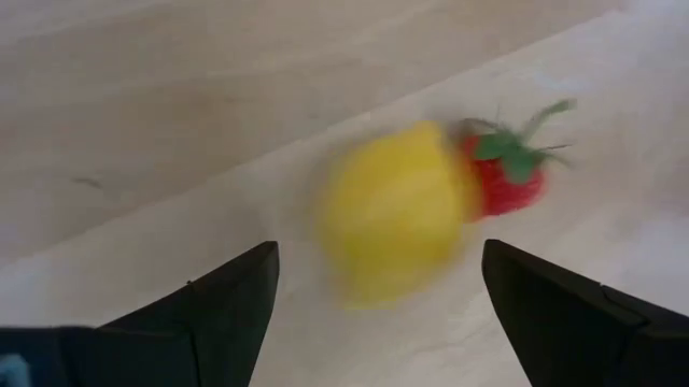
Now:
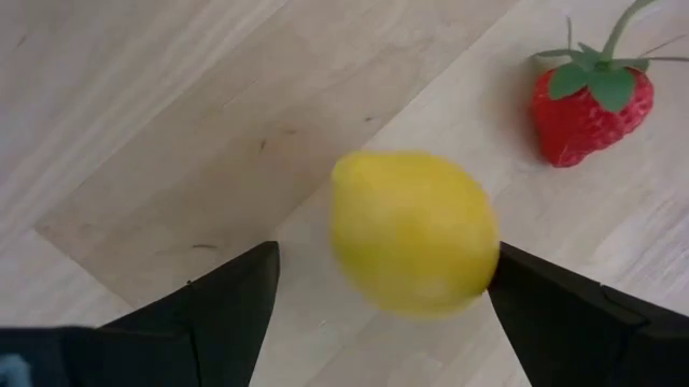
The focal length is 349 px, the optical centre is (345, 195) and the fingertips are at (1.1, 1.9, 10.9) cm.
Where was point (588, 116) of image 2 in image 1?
[494, 183]
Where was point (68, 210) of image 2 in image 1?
out of view
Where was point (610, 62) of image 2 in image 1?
[521, 147]
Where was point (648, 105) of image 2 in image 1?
[538, 189]
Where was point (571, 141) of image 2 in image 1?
[478, 200]
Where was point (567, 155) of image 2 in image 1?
[473, 211]
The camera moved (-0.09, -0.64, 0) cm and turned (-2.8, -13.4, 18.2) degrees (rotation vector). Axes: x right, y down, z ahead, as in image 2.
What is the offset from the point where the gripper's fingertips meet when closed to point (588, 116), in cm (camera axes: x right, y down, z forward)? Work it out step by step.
Same point in image 1: (494, 183)
Lens distortion: small
Corrected for the turn = (494, 183) rotated by (2.8, 13.4, -18.2) degrees = (587, 96)
Disparity in y = 96 - 116 = -20 px
Pixels from centre = 96 - 195 = -99 px
Depth = (focal length * move down - pixels from centre * move ahead) / disparity = (349 * (-0.64) - (-99) * 0) / (-20) = (-223.36 - 0) / (-20) = -223.36 / (-20) = 11.2 cm
Right of the camera = (x - centre x) * depth / focal length = (588 - 345) * 11.2 / 349 = 7.8 cm
Down from the camera = (y - centre y) * depth / focal length = (116 - 195) * 11.2 / 349 = -2.5 cm
From the fingertips = (right, down, depth) - fingertips = (7.8, -2.5, 11.2) - (1.1, 1.9, 10.9) = (6.7, -4.4, 0.3) cm
Is that point where the fingertips would close? no
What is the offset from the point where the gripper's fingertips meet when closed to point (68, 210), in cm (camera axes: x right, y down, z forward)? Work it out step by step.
Same point in image 1: out of view, so can't triangulate
Estimated depth: about 10.8 cm
Right of the camera = (x - centre x) * depth / focal length = (68 - 345) * 10.8 / 349 = -8.6 cm
Down from the camera = (y - centre y) * depth / focal length = (210 - 195) * 10.8 / 349 = 0.5 cm
From the fingertips = (right, down, depth) - fingertips = (-8.6, 0.5, 10.8) - (1.1, 1.9, 10.9) = (-9.7, -1.4, -0.1) cm
Is that point where the fingertips would close? no
